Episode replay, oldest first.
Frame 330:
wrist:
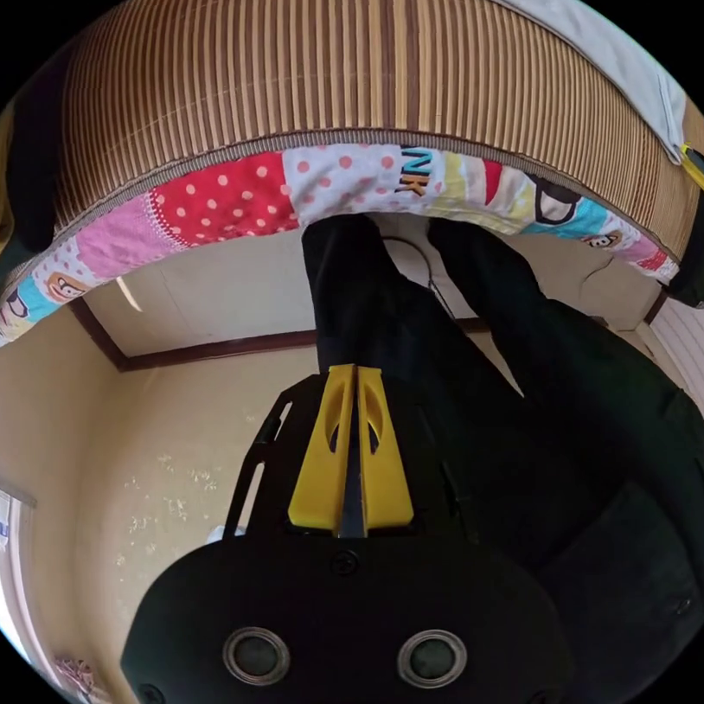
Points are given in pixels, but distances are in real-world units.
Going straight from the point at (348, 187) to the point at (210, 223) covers 14 centimeters.
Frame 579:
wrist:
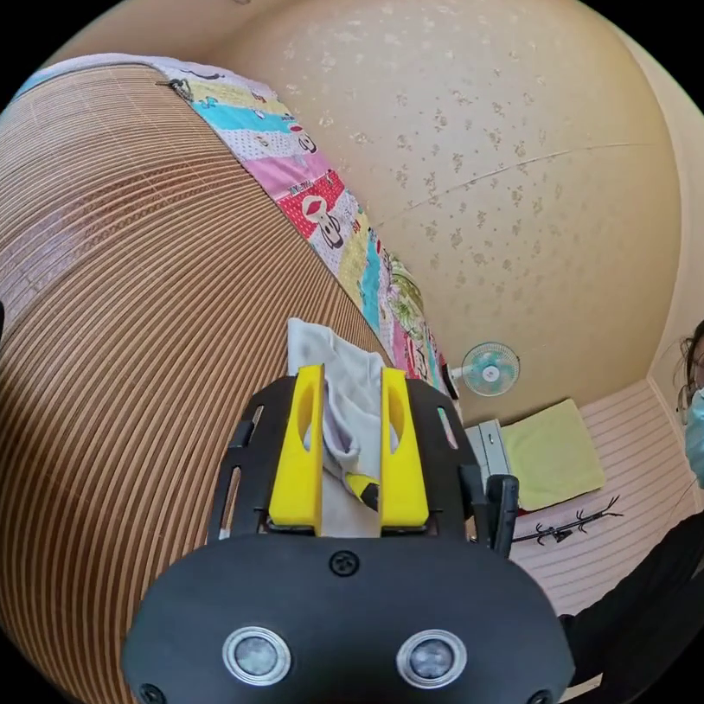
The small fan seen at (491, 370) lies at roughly 139 centimeters from the camera.
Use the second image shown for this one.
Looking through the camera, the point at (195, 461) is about 16 centimeters away.
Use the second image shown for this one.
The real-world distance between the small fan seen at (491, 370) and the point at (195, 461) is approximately 159 centimeters.
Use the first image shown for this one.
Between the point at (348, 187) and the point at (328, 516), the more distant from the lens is the point at (348, 187).
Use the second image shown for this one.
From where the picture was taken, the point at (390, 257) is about 126 centimeters away.
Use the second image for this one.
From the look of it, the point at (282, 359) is 31 centimeters from the camera.
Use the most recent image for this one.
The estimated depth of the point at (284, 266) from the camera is 39 centimeters.
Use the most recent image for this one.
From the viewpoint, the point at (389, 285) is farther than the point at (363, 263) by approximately 26 centimeters.
